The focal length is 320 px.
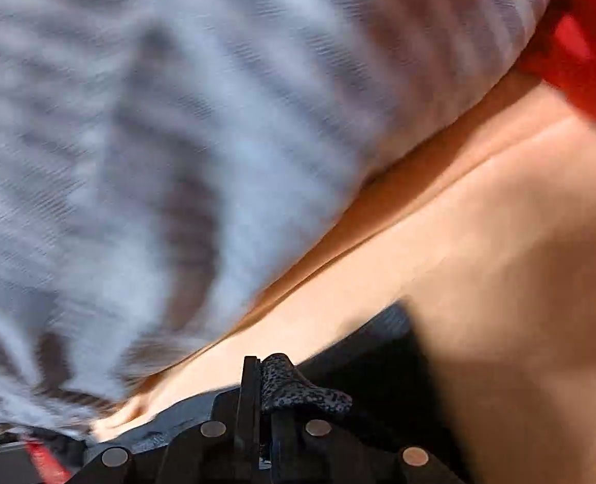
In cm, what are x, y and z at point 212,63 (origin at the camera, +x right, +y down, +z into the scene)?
(-2.1, -4.8, 7.3)

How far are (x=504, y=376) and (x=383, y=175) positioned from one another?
100 mm

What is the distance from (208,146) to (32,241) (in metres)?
0.09

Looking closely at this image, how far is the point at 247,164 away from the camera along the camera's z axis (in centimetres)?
10.3

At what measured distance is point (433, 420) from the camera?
109 mm

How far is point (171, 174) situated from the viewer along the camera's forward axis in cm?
9.9

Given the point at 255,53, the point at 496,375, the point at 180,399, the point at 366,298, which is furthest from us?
the point at 180,399

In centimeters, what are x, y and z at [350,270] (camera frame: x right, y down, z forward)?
(2.4, 1.3, 14.3)

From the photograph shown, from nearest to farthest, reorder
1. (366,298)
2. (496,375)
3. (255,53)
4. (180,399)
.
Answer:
(255,53) < (496,375) < (366,298) < (180,399)

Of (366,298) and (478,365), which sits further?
(366,298)

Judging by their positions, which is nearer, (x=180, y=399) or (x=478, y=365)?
(x=478, y=365)

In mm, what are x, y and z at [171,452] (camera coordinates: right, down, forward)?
(-30, 50, 59)

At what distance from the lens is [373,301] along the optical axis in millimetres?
134

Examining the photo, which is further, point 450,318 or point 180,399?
point 180,399

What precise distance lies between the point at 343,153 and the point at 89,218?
0.10 meters

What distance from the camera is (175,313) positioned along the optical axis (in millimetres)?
173

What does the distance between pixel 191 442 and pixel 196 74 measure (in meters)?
0.10

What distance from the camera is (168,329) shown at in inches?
7.25

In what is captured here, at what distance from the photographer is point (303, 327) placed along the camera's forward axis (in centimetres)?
16.3

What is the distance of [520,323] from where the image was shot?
9.3 cm

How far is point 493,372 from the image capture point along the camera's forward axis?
0.319 ft

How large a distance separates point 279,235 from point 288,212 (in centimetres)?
1.4

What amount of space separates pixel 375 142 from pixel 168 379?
298 millimetres
